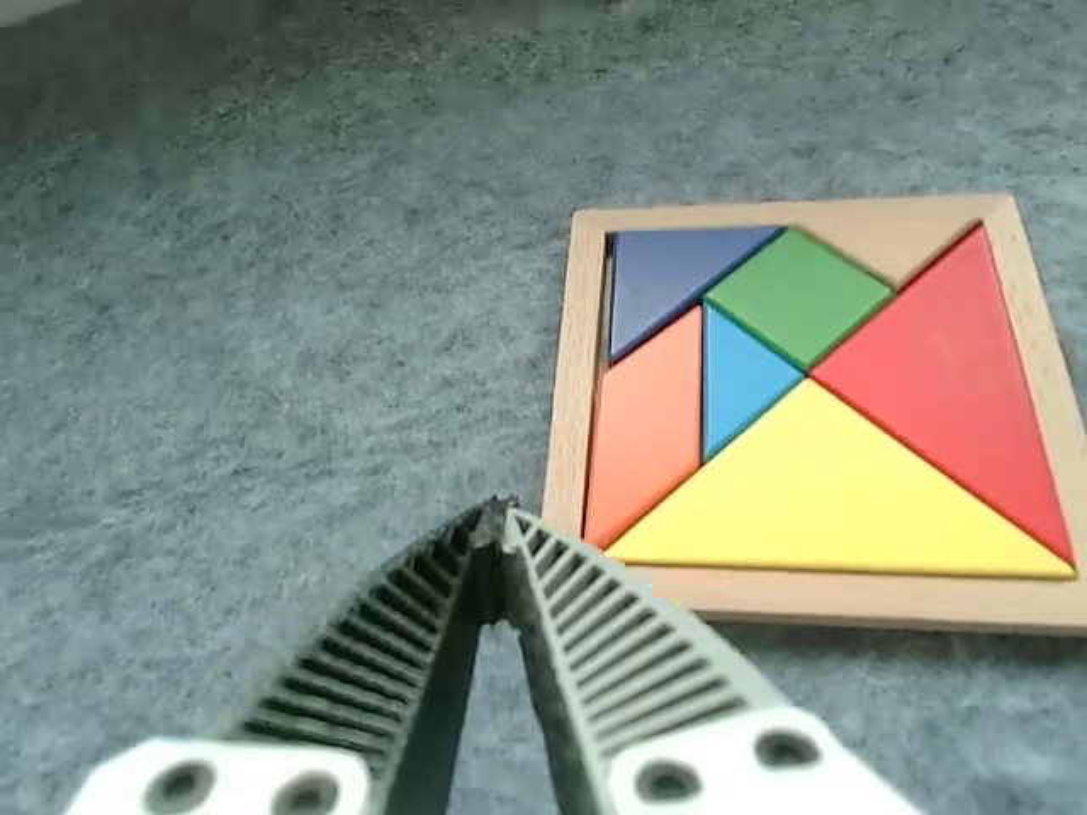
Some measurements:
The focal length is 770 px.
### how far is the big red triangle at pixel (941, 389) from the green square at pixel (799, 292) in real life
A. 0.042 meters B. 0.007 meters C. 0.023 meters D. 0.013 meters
A.

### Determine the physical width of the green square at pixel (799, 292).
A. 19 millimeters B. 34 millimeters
B.

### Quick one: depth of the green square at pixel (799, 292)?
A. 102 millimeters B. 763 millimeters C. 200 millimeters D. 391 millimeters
C.

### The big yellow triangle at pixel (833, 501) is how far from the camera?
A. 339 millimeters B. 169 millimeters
B.

